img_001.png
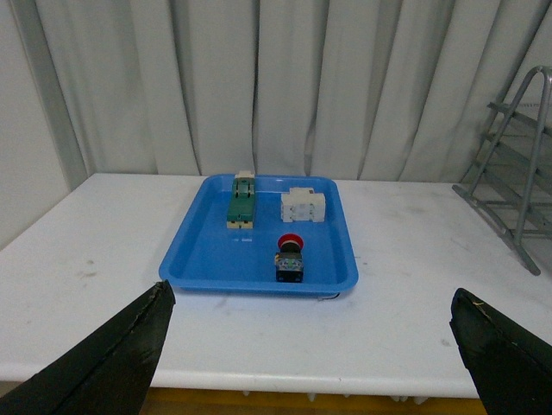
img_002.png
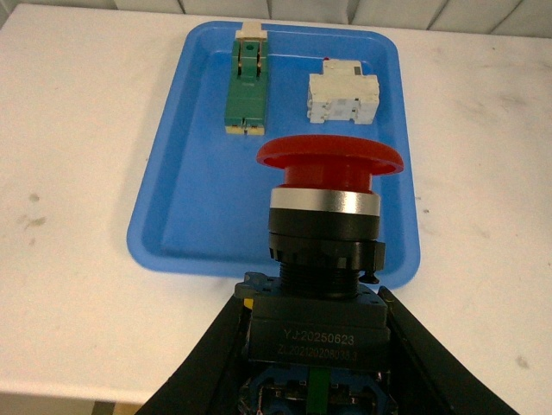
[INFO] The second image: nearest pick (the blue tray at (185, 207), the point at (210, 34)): The blue tray at (185, 207).
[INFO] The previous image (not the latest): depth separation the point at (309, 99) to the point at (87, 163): 10.0 cm.
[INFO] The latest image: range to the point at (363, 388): 7.8 cm.
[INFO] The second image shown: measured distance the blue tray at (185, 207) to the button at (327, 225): 29.1 cm.
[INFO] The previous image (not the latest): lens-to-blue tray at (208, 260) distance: 51.7 cm.
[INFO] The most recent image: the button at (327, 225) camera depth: 8.1 cm.
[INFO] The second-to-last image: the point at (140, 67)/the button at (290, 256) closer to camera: The button at (290, 256).
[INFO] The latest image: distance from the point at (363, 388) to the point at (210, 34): 46.0 cm.
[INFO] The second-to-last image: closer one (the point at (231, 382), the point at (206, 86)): The point at (231, 382).
